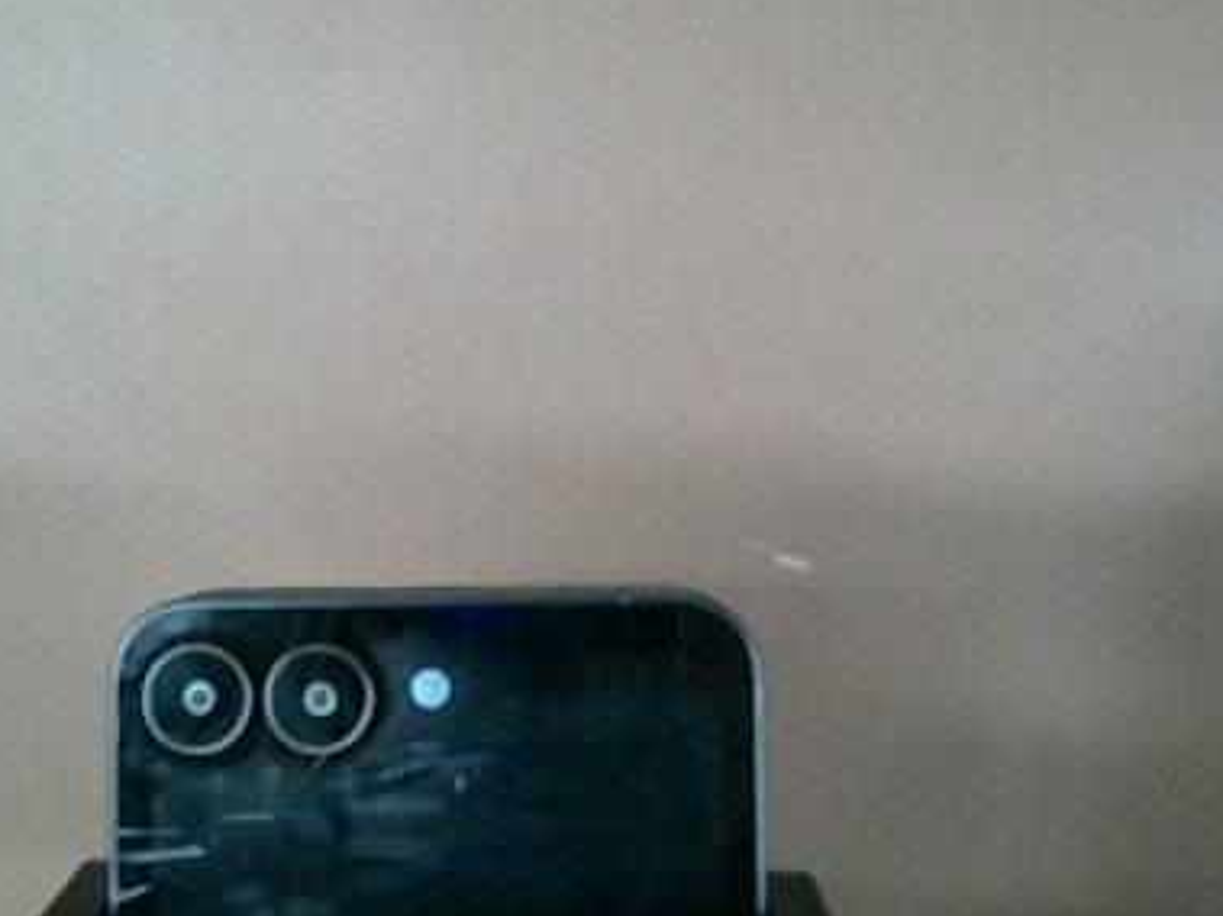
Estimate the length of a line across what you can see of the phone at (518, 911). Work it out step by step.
Actual size ≈ 7.2 cm
Edges: (114, 911), (763, 911)
Size in pixels = 763 − 114 = 649 px
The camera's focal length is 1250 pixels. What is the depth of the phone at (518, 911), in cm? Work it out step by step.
Depth = focal length × actual size / size in pixels = 1250 × 7.2 / 649 = 13.9 cm
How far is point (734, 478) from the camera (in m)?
0.29
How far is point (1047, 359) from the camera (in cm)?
28.2
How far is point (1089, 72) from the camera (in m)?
0.28
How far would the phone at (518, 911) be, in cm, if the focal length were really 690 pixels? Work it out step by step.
Depth = focal length × actual size / size in pixels = 690 × 7.2 / 649 = 7.7 cm
